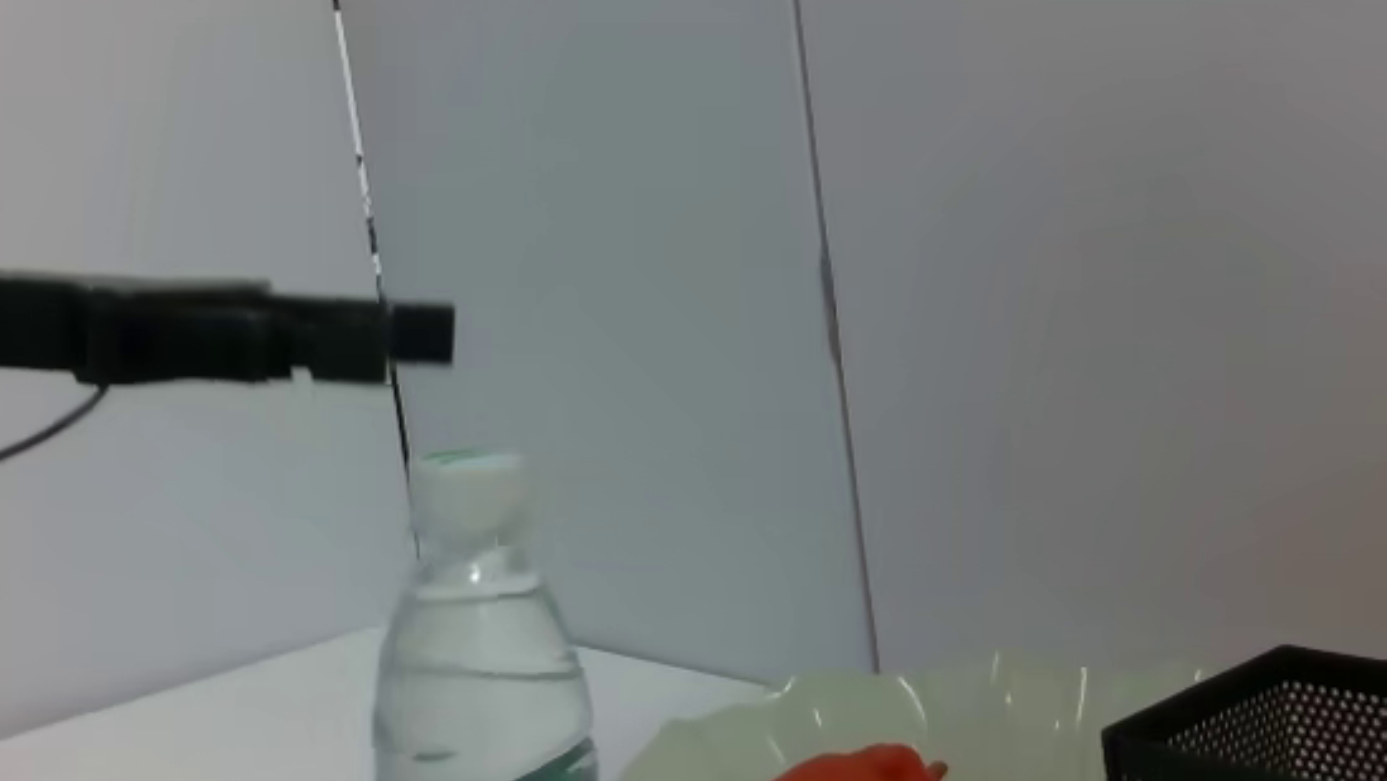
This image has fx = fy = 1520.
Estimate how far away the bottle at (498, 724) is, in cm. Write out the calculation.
True size ≈ 5.9 cm
Edges: (372, 735), (591, 716)
Size in pixels = √((591 - 372)² + (735 - 716)²) = 220 px
Depth = focal length · true size / size in pixels = 1520 · 5.9 / 220 = 40.8 cm
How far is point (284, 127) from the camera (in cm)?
94.0
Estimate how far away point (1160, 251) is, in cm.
54.4
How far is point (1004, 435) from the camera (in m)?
0.61
